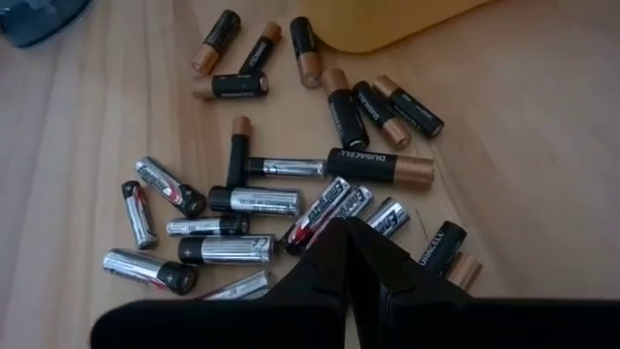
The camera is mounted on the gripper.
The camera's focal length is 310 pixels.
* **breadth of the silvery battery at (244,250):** 1.3 cm.
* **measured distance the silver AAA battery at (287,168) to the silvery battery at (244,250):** 4.6 cm.
